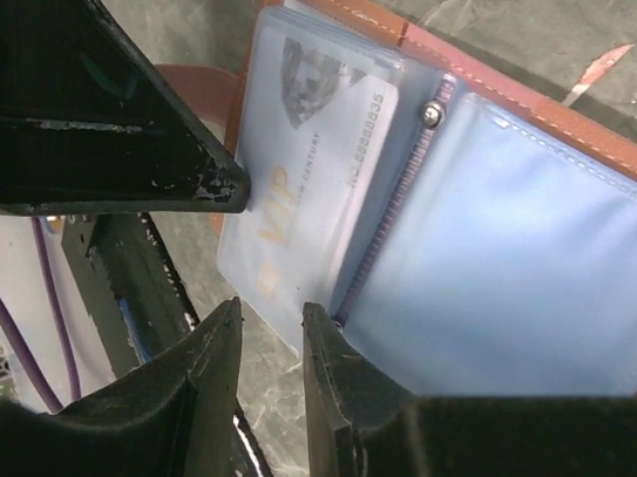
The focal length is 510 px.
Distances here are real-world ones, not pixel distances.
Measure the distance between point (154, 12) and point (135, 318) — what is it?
0.542 ft

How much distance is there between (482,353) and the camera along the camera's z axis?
4.86 inches

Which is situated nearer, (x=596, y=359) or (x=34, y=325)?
(x=596, y=359)

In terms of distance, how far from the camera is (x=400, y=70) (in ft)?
0.402

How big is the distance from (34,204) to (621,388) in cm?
14.1

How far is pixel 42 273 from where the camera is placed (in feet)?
1.338

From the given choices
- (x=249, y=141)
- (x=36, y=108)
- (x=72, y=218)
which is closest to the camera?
(x=36, y=108)

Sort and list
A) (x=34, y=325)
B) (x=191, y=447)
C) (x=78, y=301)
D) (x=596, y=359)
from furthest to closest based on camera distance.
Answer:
1. (x=34, y=325)
2. (x=78, y=301)
3. (x=596, y=359)
4. (x=191, y=447)

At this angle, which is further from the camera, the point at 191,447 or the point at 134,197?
the point at 134,197

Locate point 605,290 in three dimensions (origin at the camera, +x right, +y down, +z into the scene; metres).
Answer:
(0.057, 0.010, 0.104)

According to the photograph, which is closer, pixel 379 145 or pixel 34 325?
pixel 379 145

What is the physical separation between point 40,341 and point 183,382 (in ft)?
1.588

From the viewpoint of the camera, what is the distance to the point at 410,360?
5.44 inches

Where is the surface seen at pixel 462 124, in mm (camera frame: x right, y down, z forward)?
(33, -26, 119)

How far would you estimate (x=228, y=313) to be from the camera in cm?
13.0

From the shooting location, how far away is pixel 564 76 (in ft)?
0.353

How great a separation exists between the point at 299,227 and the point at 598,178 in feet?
0.262

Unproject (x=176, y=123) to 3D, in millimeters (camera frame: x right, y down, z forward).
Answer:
(-42, -34, 147)

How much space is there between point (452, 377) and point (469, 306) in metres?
0.020

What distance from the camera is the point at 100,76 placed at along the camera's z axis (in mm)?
133

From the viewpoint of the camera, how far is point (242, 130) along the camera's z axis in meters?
0.164

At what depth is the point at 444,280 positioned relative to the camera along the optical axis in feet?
0.421
